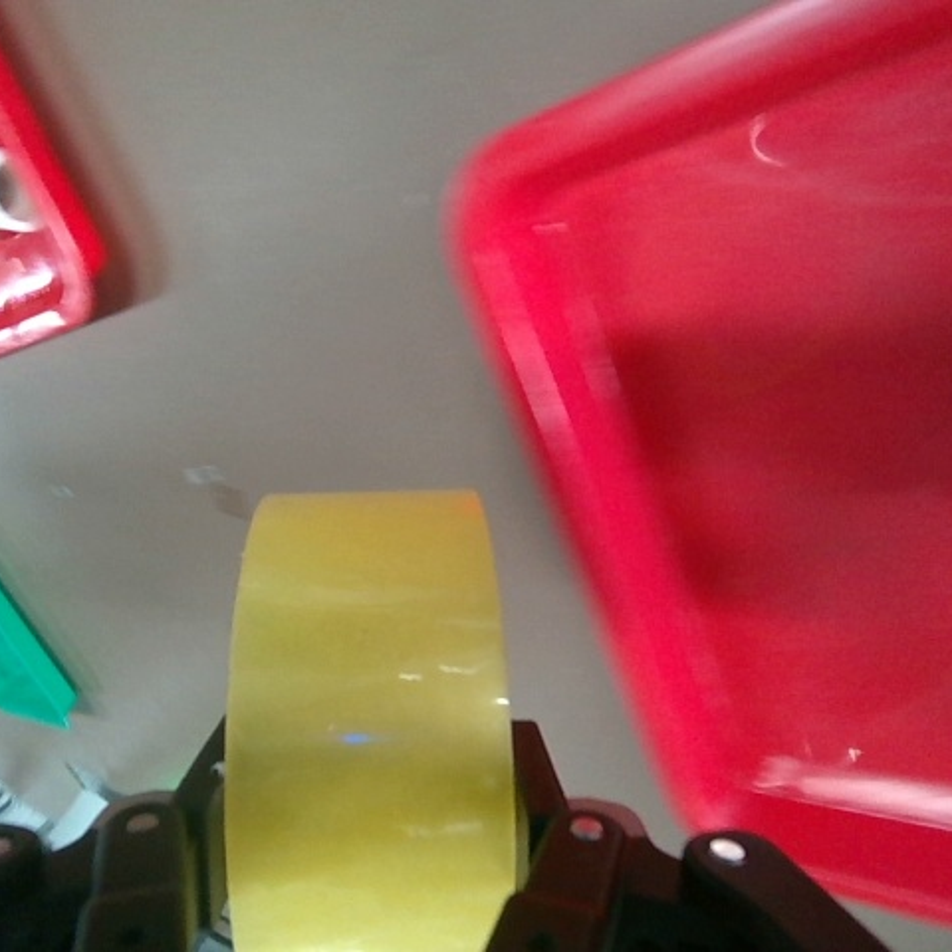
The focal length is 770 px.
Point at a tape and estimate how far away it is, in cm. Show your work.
Pixel: (367, 724)
Edge pixels: (227, 722), (508, 722)
Span in the image = 508 - 227 = 281 px
Physical span ≈ 4.8 cm
Depth = focal length · physical span / span in the image = 770 · 4.8 / 281 = 13.2 cm
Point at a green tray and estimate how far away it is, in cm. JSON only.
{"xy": [32, 689], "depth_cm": 96.5}
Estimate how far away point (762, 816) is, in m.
0.35
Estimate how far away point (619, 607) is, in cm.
31.7
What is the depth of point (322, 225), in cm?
32.9
